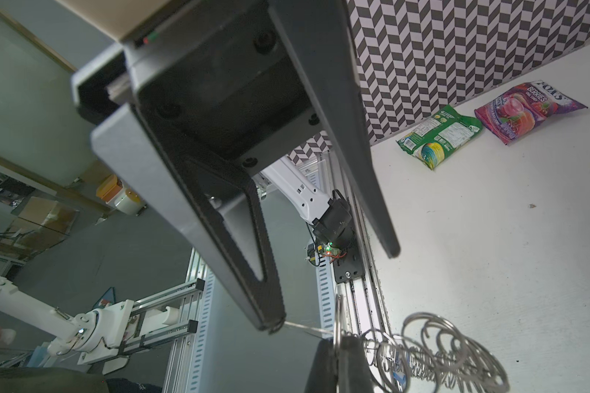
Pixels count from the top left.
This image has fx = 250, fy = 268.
Q: Does the green packet fit in 37 cm of space side to side? Yes or no?
A: yes
Q: Tell me how far into the scene the green packet sits, measured from the camera. (Unit: cm) Roughly is fine.
A: 61
